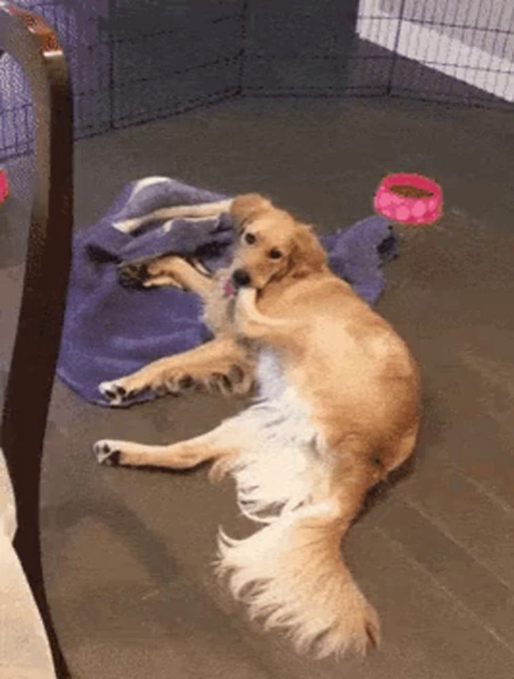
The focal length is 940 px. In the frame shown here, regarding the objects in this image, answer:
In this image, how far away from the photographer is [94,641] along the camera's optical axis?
4.42 ft

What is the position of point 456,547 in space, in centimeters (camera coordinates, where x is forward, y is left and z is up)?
(157, -33, -35)

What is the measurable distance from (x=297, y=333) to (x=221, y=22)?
2166 millimetres

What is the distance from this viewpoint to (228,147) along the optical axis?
2.84 meters

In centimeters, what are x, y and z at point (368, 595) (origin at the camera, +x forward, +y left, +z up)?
(147, -17, -40)

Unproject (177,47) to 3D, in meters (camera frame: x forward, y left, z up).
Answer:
(3.46, 0.29, 1.08)

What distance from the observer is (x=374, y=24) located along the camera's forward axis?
3.68 m

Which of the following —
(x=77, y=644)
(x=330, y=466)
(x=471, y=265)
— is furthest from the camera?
(x=471, y=265)

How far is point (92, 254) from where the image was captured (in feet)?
7.10

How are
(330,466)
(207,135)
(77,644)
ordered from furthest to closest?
(207,135), (330,466), (77,644)

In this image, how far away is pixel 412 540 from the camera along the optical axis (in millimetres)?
1574

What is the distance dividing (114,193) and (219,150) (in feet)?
1.43

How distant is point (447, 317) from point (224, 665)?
1.09 meters

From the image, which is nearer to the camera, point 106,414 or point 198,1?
point 106,414

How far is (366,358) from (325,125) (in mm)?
1510

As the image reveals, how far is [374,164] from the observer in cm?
282

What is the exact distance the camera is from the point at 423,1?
3.52 m

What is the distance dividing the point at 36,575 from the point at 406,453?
0.75 m

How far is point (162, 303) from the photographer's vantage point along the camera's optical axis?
2078mm

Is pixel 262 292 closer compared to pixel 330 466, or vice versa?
pixel 330 466

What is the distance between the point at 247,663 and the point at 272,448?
1.43 feet

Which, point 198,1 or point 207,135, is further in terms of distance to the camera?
point 198,1

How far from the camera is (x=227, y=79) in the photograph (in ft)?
10.6
